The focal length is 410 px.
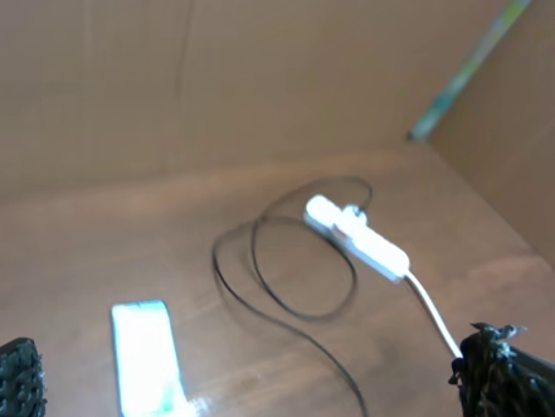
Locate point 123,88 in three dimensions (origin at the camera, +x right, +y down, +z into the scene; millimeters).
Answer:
(-220, -171, 569)

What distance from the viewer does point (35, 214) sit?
23.32 inches

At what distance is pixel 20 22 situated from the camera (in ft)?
1.445

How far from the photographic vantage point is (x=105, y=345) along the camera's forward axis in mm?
506

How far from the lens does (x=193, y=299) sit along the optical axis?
0.594 meters

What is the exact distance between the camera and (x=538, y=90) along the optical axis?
0.918 metres

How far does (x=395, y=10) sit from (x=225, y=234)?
487 mm

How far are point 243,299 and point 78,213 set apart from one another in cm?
29.3

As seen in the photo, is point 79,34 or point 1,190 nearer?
point 79,34

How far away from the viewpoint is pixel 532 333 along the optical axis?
2.587 feet

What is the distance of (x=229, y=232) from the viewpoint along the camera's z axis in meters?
0.699

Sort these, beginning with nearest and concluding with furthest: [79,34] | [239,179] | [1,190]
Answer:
1. [79,34]
2. [1,190]
3. [239,179]

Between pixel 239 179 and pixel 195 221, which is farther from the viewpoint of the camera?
pixel 239 179

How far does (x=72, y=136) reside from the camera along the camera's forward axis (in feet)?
1.909

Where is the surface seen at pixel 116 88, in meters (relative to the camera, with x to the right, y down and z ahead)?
(-0.229, -0.170, 0.563)

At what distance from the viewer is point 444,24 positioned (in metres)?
0.829

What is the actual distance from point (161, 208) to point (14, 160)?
23.3 centimetres

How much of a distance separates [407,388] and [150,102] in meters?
0.576

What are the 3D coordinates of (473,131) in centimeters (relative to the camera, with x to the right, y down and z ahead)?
(47.0, -18.5, 103.5)

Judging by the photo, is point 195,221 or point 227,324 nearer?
point 227,324

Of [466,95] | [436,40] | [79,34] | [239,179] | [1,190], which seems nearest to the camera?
[79,34]

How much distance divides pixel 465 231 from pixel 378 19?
0.484 metres

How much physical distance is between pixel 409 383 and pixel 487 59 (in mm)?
757
